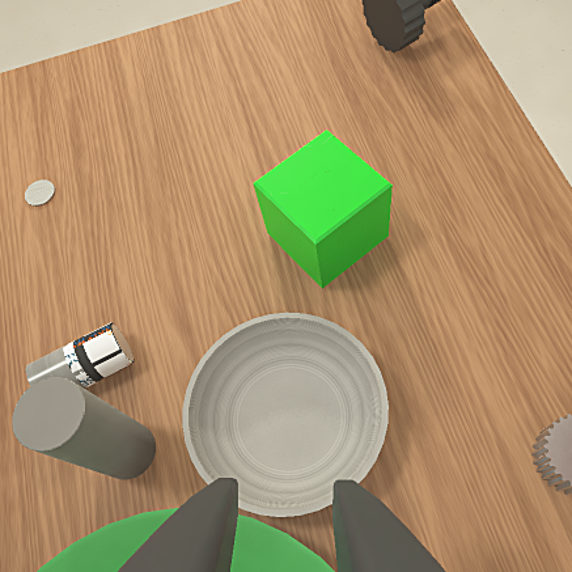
> If I'm looking through this camera, how far away is the block at <325, 207>?
Around 11.2 inches.
> What depth would a depth sensor at the camera report for the battery at <85, 359>?
Around 11.5 inches.
> how far is the battery at <85, 359> from the cylinder at <81, 429> in real life
Around 3.2 inches.
> Which is further into the scene, the cylinder at <81, 429> or the coin at <39, 193>?
The coin.
